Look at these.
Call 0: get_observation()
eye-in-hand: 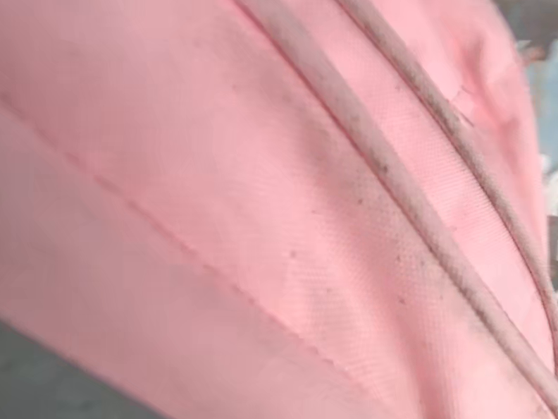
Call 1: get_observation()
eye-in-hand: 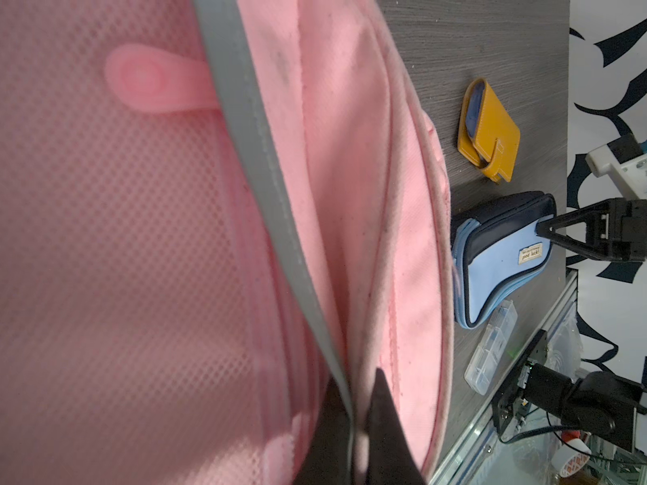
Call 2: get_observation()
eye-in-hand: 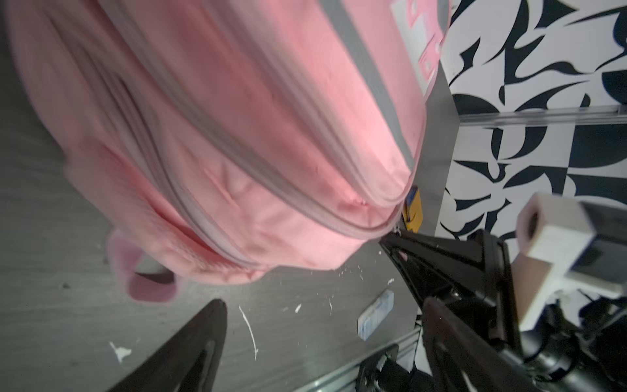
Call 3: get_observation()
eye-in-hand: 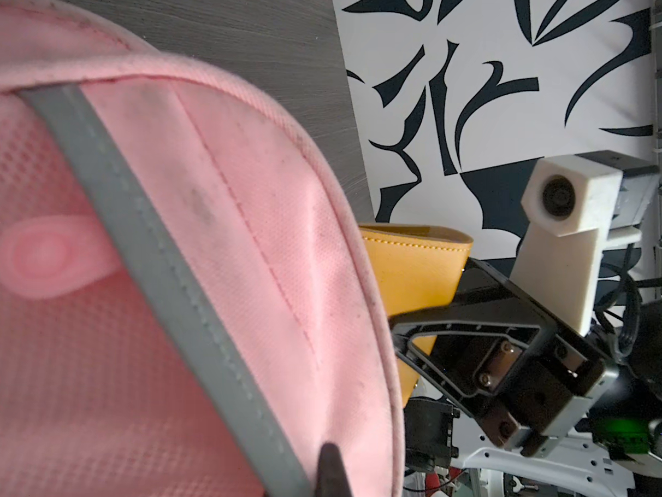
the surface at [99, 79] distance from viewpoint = 6.3 centimeters
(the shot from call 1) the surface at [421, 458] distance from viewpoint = 12.5 centimeters
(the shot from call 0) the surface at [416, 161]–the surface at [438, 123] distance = 1.3 centimeters
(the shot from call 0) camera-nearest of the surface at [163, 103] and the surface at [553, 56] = The surface at [163, 103]
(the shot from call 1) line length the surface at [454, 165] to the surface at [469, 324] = 16.4 centimeters
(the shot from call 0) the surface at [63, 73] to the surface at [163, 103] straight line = 1.3 centimeters
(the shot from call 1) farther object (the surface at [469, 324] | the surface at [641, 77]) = The surface at [641, 77]
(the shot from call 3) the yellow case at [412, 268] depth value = 17.7 centimeters
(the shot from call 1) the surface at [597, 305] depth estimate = 57.0 centimeters
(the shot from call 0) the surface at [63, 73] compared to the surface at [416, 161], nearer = The surface at [63, 73]
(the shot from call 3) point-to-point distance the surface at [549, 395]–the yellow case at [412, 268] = 9.1 centimeters
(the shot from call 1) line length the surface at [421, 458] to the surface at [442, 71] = 29.4 centimeters
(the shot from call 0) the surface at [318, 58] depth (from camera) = 8.9 centimeters
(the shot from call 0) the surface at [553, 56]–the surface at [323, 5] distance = 16.5 centimeters
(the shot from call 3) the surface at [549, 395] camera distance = 18.7 centimeters
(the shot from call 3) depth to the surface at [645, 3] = 55.0 centimeters
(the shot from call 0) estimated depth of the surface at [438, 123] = 11.0 centimeters
